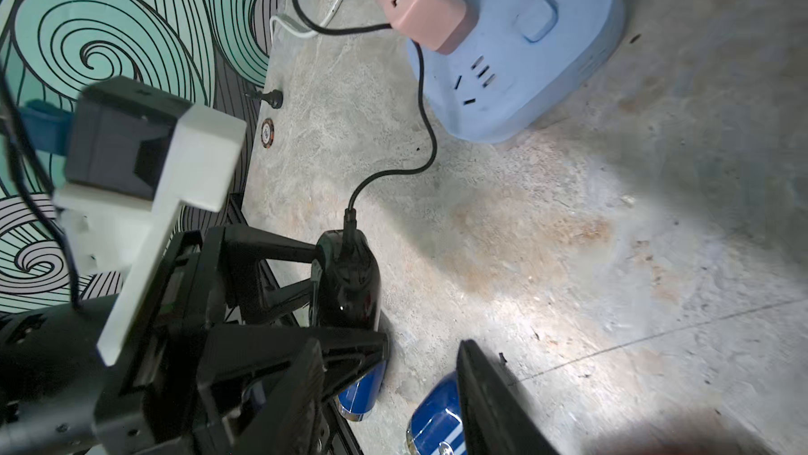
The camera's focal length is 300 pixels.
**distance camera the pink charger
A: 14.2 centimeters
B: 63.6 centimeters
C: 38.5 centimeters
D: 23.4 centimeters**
A: 14.2 centimeters

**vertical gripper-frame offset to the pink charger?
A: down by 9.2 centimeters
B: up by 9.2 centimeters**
B: up by 9.2 centimeters

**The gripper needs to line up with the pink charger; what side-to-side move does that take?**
right by 2.0 centimeters

